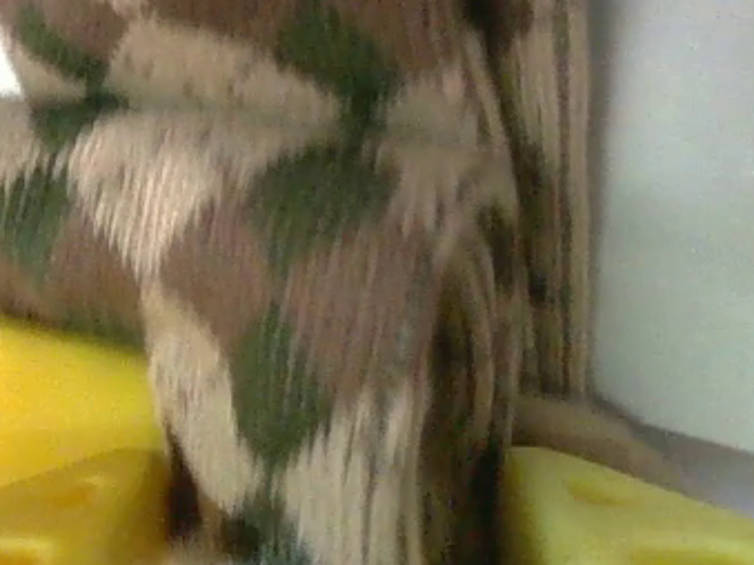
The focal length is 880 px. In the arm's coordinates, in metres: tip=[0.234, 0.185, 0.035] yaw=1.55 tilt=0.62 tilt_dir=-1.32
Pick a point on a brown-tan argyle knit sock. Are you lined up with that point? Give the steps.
Brown-tan argyle knit sock: pixel (247, 170)
Where the gripper would land if it went straight down: (440, 356)
Gap right in the image ≈ -0.010 m
Gap up in the image ≈ 0.038 m
Image right, in the arm's axes = (cos(yaw), sin(yaw)) = (cos(1.55), sin(1.55)) = (0.021, 1.000)
Image up, in the arm's axes = (-sin(yaw), cos(yaw)) = (-1.000, 0.021)
Move = gap right × image right + gap up × image up = -0.010 × (0.021, 1.000) + 0.038 × (-1.000, 0.021) = (-0.038, -0.009) m
Target = tip + move = (0.234, 0.185) + (-0.038, -0.009) = (0.196, 0.176) m
Length of the move = √((-0.038)² + (-0.009)²) = 0.039 m
Lined up (within 0.02 m)? 0.039 ≥ 0.02, so no
